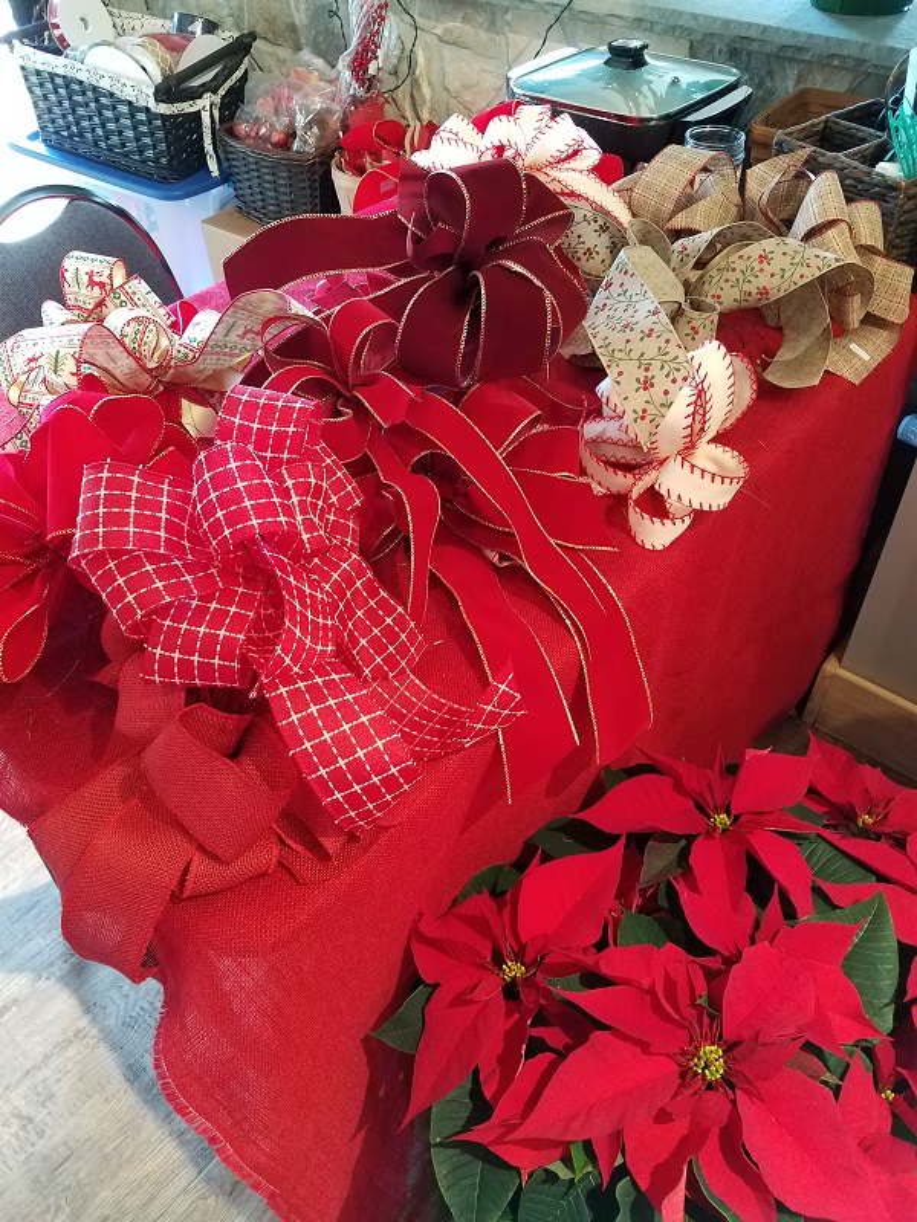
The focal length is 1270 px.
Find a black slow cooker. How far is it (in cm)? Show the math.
Location: (630, 93)
Edges: (508, 81), (743, 103)
Size in the image = √((743 − 508)² + (103 − 81)²) = 236 px
Real size ≈ 33.6 cm
Distance = focal length × real size ÷ size in the image = 1270 × 33.6 ÷ 236 = 180.8 cm
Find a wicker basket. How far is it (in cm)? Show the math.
Location: (133, 107)
Edges: (32, 98), (231, 116)
Size in the image = √((231 − 32)² + (116 − 98)²) = 200 px
Real size ≈ 39.1 cm
Distance = focal length × real size ÷ size in the image = 1270 × 39.1 ÷ 200 = 248.3 cm
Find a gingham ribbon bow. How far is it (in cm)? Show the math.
Location: (275, 602)
Edges: (123, 465), (419, 761)
Size in the image = √((419 − 123)² + (761 − 465)²) = 419 px
Real size ≈ 33.8 cm
Distance = focal length × real size ÷ size in the image = 1270 × 33.8 ÷ 419 = 102.4 cm
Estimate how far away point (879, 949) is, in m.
1.276
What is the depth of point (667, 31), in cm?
208.1
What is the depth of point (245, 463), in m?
1.011
